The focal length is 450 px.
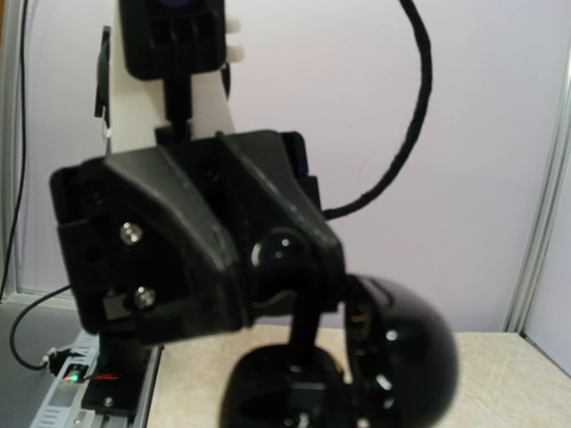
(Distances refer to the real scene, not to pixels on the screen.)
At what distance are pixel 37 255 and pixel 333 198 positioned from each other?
54.7 centimetres

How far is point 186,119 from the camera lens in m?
0.171

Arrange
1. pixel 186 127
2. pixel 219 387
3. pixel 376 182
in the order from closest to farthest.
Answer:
pixel 186 127 < pixel 219 387 < pixel 376 182

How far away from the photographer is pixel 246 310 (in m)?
0.089

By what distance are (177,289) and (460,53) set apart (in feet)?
2.591

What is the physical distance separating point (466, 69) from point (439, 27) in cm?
9.4

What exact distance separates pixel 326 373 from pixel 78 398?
1.782 feet

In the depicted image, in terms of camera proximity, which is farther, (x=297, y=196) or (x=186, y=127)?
(x=186, y=127)

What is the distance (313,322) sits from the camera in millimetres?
99

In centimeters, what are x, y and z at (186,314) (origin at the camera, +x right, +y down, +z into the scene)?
(-2.5, 2.6, 11.7)

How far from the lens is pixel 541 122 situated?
82.7cm

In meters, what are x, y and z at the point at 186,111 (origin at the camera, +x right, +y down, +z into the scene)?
(-0.036, -0.039, 0.169)

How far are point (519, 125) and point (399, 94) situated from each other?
0.875 ft

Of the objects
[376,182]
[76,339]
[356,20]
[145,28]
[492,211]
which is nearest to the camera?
[145,28]

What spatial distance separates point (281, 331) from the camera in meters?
0.786

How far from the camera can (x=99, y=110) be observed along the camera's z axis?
0.506m

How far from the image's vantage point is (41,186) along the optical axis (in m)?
0.738

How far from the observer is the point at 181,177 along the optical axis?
0.417 ft

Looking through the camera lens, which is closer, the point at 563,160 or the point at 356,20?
the point at 356,20

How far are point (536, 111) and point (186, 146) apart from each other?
0.875 meters

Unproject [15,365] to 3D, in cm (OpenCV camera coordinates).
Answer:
(-36.8, 20.9, 56.1)

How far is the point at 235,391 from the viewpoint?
0.092 metres
